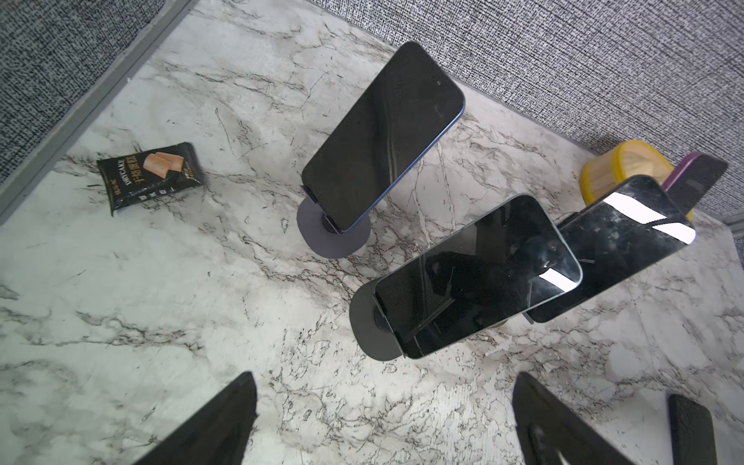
Query: Which horizontal direction does the black snack packet take toward the blue-edged phone in this image, right or left?
A: right
B: left
Result: A
Query: With the gripper camera view in mind, would the black snack packet be narrower than 2 cm?
A: No
B: Yes
Result: A
